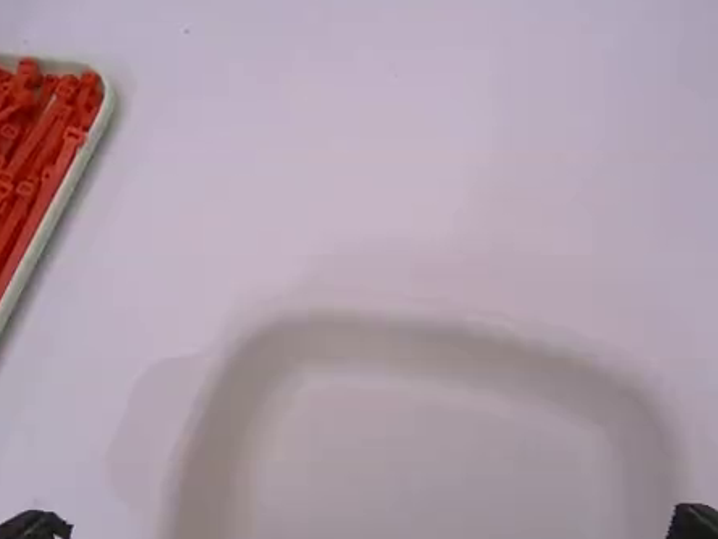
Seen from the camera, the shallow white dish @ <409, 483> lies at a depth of 0.26 metres.
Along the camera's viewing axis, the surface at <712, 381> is 0.27 metres out.
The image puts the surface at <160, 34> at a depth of 0.41 metres.
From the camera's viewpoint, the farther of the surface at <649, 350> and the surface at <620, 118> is the surface at <620, 118>.
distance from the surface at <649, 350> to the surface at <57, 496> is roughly 0.27 metres
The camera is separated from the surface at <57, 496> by 0.27 metres.
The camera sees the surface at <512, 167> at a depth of 0.33 metres.
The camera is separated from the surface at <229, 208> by 0.34 metres.
